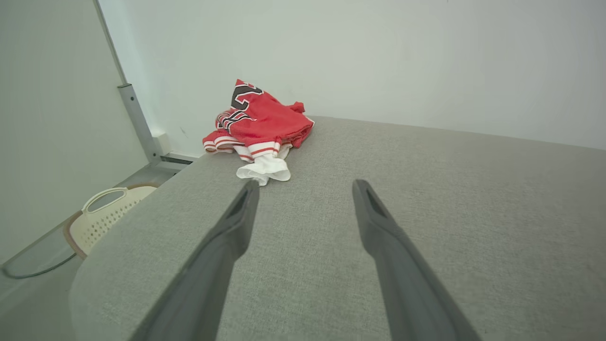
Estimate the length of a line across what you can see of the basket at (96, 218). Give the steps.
Real size ≈ 21.2 cm
Endpoints: (70, 245), (131, 185)
Size in the image = √((131 − 70)² + (245 − 185)²) = 86 px
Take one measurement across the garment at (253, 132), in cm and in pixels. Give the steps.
Real size ≈ 13.2 cm
Endpoints: (217, 116), (289, 148)
Size in the image = √((289 − 217)² + (148 − 116)²) = 79 px
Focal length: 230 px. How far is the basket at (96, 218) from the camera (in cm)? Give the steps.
Depth = focal length × real size ÷ size in the image = 230 × 21.2 ÷ 86 = 56.7 cm
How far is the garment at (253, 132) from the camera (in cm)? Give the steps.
Depth = focal length × real size ÷ size in the image = 230 × 13.2 ÷ 79 = 38.4 cm
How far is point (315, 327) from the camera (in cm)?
17.4
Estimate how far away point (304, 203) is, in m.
0.28
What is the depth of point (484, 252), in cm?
21.0
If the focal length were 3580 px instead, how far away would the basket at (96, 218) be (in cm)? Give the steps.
Depth = focal length × real size ÷ size in the image = 3580 × 21.2 ÷ 86 = 882.5 cm
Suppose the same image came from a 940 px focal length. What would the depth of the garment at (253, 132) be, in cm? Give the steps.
Depth = focal length × real size ÷ size in the image = 940 × 13.2 ÷ 79 = 157.1 cm
